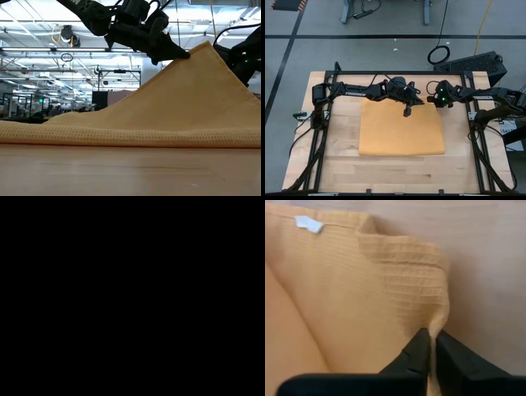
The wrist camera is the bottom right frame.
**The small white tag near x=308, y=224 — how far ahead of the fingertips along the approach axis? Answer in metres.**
In the pointing direction, the distance still to close between the jaws and the small white tag near x=308, y=224 is 0.096 metres.

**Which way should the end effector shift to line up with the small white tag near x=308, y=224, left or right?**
Relative to the gripper, the small white tag near x=308, y=224 is on the left.

